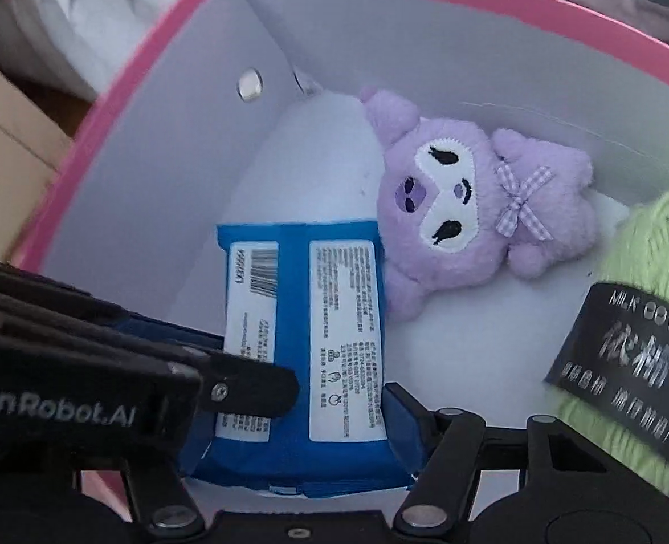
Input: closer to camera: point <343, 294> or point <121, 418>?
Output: point <121, 418>
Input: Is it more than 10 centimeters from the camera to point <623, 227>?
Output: yes
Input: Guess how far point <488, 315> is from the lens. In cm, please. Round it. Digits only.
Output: 18
